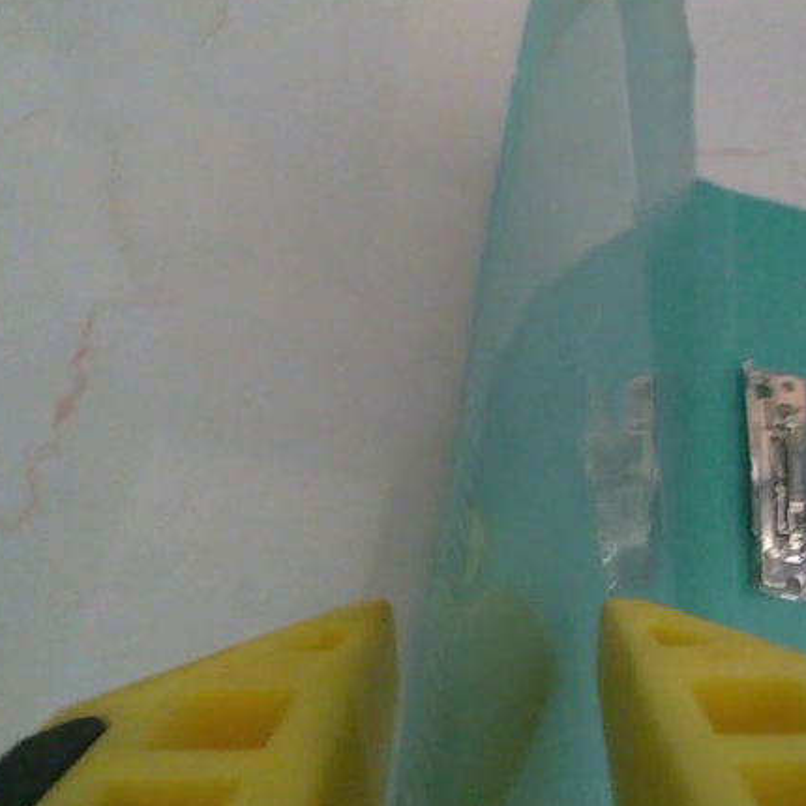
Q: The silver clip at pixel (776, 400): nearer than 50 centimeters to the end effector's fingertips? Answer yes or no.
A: Yes
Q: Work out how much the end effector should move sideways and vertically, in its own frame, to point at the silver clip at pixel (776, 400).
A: 12.5 centimeters right, 8.3 centimeters down
